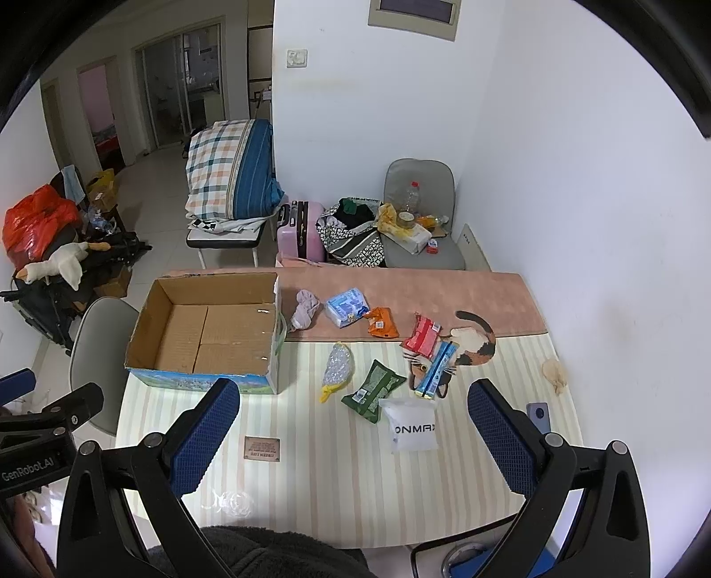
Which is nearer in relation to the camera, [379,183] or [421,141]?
[421,141]

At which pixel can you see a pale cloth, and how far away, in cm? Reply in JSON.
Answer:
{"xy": [304, 308], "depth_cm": 63.1}

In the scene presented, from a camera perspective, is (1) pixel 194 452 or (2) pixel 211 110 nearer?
(1) pixel 194 452

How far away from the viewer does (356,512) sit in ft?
1.320

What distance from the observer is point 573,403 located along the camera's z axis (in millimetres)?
549

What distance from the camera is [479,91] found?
0.890m

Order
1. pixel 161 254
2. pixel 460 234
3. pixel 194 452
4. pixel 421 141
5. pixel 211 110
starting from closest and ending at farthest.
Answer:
pixel 194 452 < pixel 421 141 < pixel 460 234 < pixel 161 254 < pixel 211 110

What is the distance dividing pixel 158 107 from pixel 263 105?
273.8cm

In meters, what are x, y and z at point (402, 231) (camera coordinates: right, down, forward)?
(0.236, -0.332, 1.264)

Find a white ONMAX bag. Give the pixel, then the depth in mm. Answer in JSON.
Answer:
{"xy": [413, 428], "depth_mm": 464}

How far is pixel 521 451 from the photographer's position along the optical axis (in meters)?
0.062

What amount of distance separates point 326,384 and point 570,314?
2.275ft

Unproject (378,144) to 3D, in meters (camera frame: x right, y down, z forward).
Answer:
(0.125, -0.765, 1.175)

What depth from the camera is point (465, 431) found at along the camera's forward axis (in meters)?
0.515

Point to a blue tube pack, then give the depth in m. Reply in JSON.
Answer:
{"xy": [437, 370], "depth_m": 0.584}

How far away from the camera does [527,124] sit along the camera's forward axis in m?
0.674

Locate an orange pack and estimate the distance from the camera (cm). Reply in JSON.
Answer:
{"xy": [381, 323], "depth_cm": 62.9}

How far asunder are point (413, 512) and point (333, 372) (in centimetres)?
34.2

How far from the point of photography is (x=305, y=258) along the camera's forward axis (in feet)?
4.432

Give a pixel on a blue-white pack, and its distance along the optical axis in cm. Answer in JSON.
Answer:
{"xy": [347, 305], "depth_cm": 66.4}

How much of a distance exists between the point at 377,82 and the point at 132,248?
6.419ft

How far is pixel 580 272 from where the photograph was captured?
558 millimetres

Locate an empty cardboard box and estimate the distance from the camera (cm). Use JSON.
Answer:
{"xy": [204, 333], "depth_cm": 60.1}
